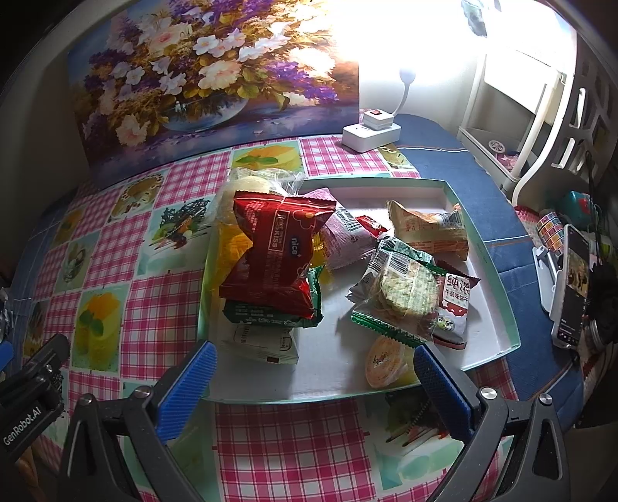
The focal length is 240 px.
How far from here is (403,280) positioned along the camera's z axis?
0.17 metres

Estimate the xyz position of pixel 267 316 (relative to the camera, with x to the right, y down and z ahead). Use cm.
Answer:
(-3.4, 3.4, 17.4)

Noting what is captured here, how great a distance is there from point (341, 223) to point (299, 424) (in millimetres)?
184

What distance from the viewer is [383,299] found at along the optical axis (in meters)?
0.16

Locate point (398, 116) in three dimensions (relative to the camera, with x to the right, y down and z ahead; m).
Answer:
(0.206, -0.373, 0.453)

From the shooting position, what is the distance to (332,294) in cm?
22.4

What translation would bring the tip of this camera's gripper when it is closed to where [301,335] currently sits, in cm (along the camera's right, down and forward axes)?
(-1.1, 2.0, 7.6)

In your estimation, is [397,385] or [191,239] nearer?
[397,385]

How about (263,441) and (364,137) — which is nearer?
(263,441)

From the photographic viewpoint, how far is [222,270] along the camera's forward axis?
201 mm

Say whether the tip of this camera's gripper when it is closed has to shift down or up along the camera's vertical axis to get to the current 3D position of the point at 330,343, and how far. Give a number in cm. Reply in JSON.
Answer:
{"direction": "down", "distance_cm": 2.6}

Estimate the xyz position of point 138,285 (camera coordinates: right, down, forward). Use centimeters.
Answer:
(-21.6, 1.7, 23.6)

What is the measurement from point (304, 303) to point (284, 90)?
37.2 centimetres

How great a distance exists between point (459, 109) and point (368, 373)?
67.1cm

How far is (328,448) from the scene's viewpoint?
6.01 inches

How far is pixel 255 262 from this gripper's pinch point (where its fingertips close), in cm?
6.0

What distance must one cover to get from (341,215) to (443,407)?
19.1 centimetres

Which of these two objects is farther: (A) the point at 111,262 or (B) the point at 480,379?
(A) the point at 111,262

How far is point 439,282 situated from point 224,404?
0.727 feet

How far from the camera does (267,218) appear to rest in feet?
0.49

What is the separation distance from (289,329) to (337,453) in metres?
0.11

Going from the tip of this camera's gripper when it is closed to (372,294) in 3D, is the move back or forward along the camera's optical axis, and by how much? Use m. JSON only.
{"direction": "forward", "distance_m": 0.039}

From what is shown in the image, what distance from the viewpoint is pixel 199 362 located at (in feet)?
0.29

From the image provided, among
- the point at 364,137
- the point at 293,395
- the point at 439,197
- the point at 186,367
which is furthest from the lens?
the point at 364,137

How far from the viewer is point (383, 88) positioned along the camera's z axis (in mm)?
411

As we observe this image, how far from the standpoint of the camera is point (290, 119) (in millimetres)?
360

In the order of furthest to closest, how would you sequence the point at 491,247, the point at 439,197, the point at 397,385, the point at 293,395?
1. the point at 439,197
2. the point at 491,247
3. the point at 293,395
4. the point at 397,385
